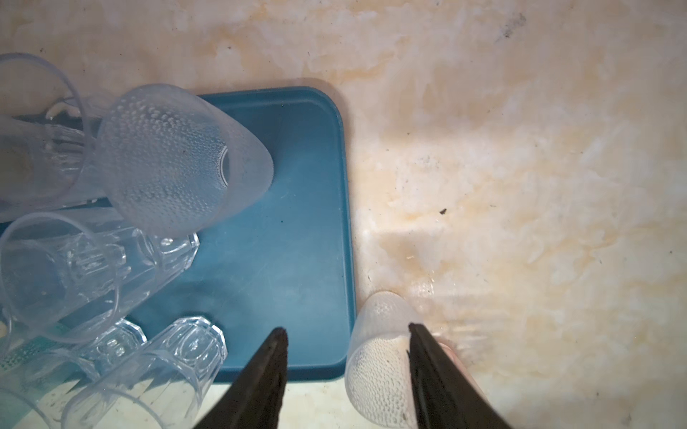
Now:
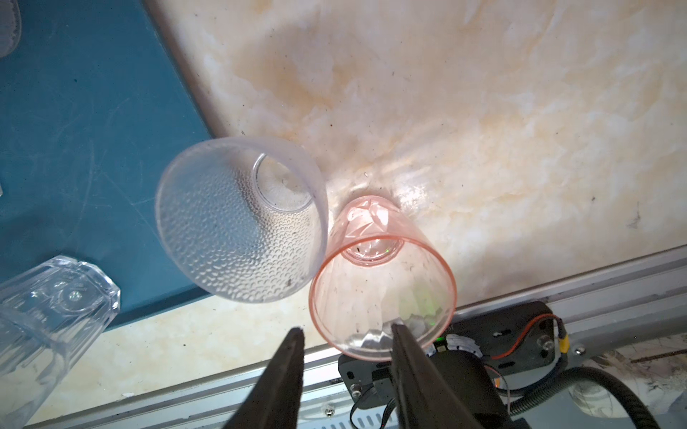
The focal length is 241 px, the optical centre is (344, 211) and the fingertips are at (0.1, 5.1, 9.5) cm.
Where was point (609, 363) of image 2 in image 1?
out of view
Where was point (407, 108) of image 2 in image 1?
[480, 297]
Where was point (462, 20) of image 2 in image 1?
[527, 260]
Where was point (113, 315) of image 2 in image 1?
[216, 371]
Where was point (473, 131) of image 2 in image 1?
[520, 324]
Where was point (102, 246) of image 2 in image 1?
[235, 319]
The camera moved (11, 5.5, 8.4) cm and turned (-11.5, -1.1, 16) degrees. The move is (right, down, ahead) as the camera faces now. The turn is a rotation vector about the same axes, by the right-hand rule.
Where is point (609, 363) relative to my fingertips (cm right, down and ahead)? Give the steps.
In image 1: out of view, so can't triangulate
Depth ≈ 20.6 cm
Right of the camera ≈ 22.7 cm
Down from the camera ≈ 12.2 cm
Offset = (right, down, depth) - fingertips = (22.7, 12.2, 20.6) - (0.1, 5.1, 9.5) = (22.6, 7.1, 11.1) cm
Between the fingers? no
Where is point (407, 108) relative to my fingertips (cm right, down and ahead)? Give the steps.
In image 1: (480, 297)
Lens distortion: small, but non-square pixels can throw off triangulation
Depth ≈ 16.2 cm
Right of the camera ≈ 4.2 cm
Down from the camera ≈ -6.5 cm
Offset = (right, down, depth) - fingertips = (4.2, -6.5, 16.2) - (0.1, 5.1, 9.5) = (4.1, -11.6, 6.7) cm
Between the fingers? no
